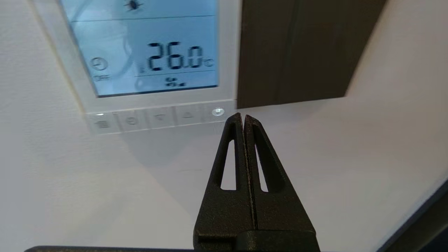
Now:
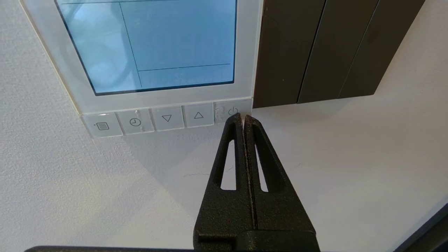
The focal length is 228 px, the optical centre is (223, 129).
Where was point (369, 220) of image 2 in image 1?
[354, 215]
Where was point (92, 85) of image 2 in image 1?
[95, 88]
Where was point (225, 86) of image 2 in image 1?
[210, 89]
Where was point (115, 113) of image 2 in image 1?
[115, 113]
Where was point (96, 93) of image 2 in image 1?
[98, 96]
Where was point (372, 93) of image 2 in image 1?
[344, 94]
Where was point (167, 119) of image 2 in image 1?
[160, 119]
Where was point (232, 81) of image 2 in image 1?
[216, 85]
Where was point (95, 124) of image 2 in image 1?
[97, 123]
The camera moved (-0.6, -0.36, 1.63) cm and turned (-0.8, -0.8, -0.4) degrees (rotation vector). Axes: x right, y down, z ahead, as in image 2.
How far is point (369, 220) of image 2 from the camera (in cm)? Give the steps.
In image 1: (354, 215)
Lens distortion: small
Corrected for the turn = (354, 215) rotated by (0.8, 0.8, 0.4) degrees = (357, 213)
Disparity in x = 357 - 369 = -12 px
Pixels from centre = 357 - 223 = 134 px
Depth = (focal length · move right - pixels from centre · move ahead) / disparity = (228 · (-0.6) - 134 · 1.63) / (-12) = (-136.8 - 218.42) / (-12) = -355.22 / (-12) = 29.6 cm
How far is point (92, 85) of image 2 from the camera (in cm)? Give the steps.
In image 1: (95, 88)
Lens distortion: small
Corrected for the turn = (95, 88) rotated by (0.8, 0.8, 0.4) degrees = (99, 84)
Disparity in x = 99 - 92 = 7 px, too small to triangulate
Estimated depth ≈ 9.6 cm
